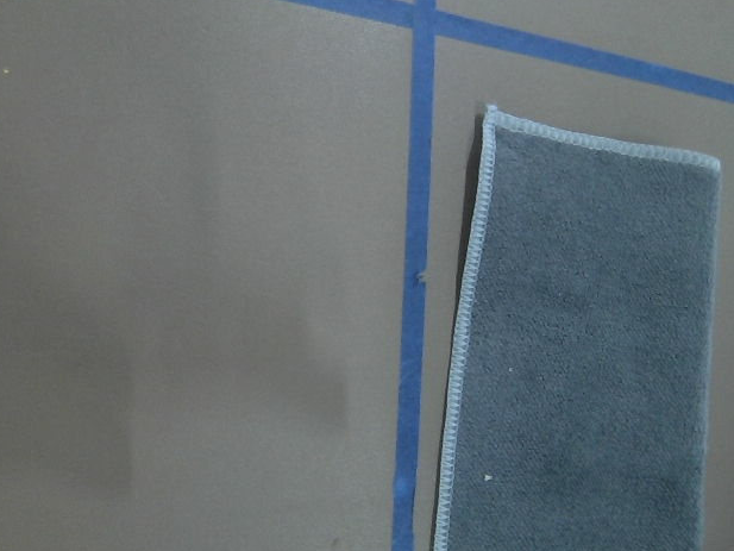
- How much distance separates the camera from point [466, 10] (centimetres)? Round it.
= 23
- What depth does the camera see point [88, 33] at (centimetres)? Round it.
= 18
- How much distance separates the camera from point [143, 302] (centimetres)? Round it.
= 19
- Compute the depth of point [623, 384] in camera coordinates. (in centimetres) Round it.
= 25
